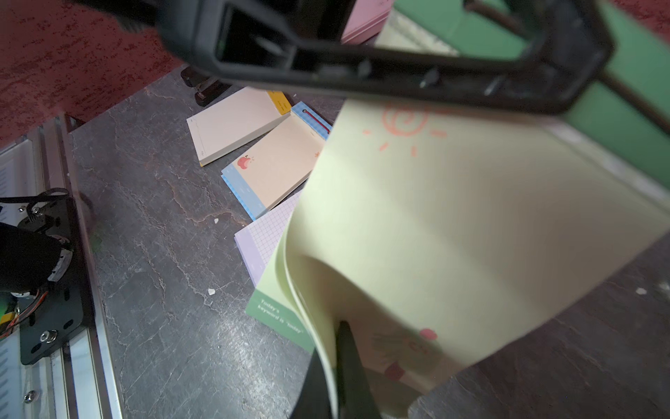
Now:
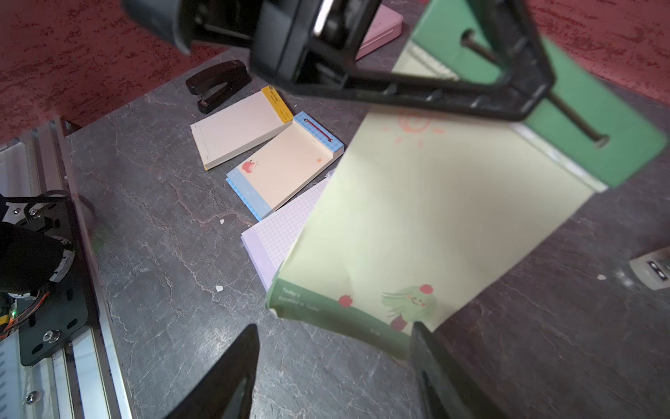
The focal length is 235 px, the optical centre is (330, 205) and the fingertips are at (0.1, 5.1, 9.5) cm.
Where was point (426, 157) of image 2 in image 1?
[423, 169]
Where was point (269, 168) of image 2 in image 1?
[265, 164]
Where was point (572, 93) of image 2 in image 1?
[640, 71]
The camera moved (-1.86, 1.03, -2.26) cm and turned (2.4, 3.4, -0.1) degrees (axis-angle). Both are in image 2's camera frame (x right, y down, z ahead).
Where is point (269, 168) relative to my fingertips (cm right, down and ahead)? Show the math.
Same point in image 1: (265, 164)
Lens distortion: small
Corrected for the turn = (265, 164) rotated by (-2.4, -3.4, 0.1) degrees = (250, 173)
Shift in x = 250 - 269 = -19 px
Pixels from centre = 250 - 330 = -80 px
Depth = (focal length * move right - pixels from centre * move ahead) / shift = (235 * (-1.86) - (-80) * (-2.26)) / (-19) = (-437.1 - 180.8) / (-19) = -617.9 / (-19) = 32.5 cm
Right of the camera ~ -8.4 cm
Down from the camera ~ -4.7 cm
From the fingertips = (right, down, depth) - fingertips = (-8.4, -4.7, 32.5) - (0.1, 5.1, 9.5) = (-8.5, -9.8, 23.0) cm
Is that point where the fingertips would close? no
